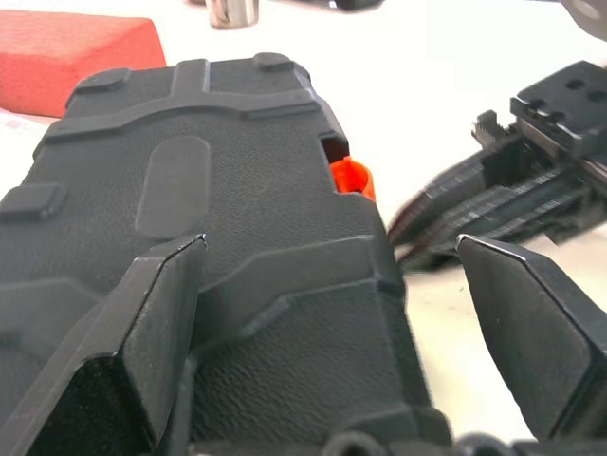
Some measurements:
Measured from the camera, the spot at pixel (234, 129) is 15.4 centimeters away.
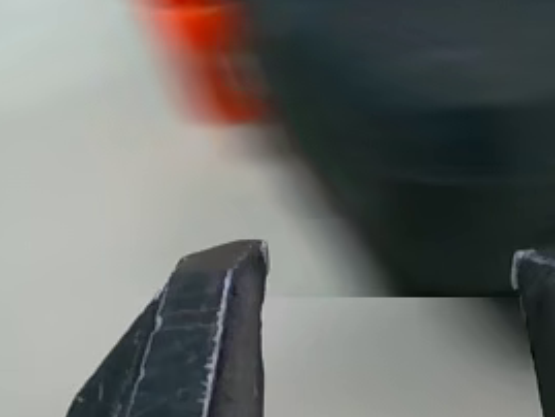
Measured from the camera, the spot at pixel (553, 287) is 9.0 centimeters away.
